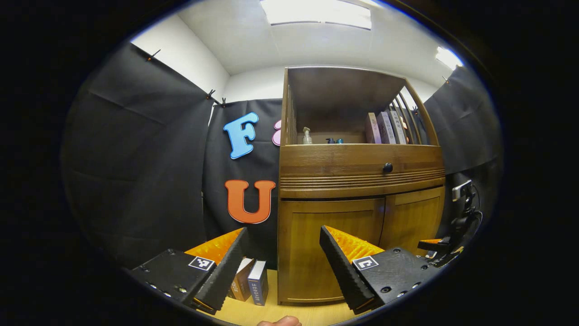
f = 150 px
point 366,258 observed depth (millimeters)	64
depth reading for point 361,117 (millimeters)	761
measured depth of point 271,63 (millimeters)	1450
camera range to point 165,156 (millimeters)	530
